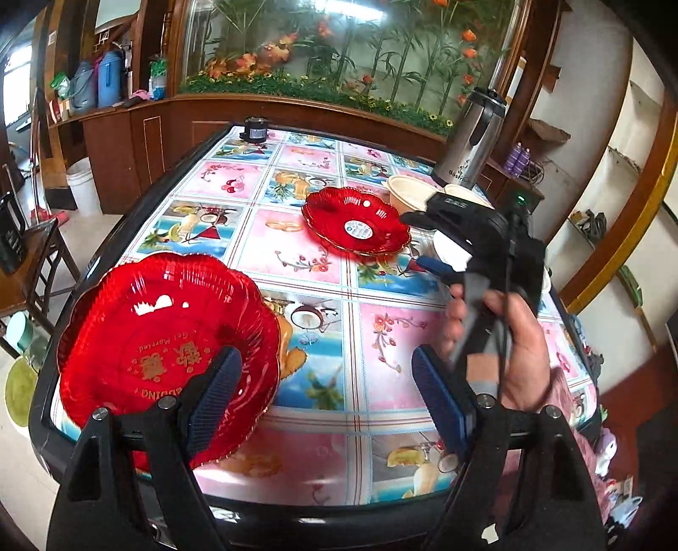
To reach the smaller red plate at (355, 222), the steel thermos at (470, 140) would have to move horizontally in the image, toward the left.
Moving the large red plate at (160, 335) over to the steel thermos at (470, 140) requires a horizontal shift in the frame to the right.
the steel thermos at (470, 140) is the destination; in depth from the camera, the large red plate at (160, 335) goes farther
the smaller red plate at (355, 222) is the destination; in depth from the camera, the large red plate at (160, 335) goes farther
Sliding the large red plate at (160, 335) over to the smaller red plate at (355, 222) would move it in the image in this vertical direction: up.
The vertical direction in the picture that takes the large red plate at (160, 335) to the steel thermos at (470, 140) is up.
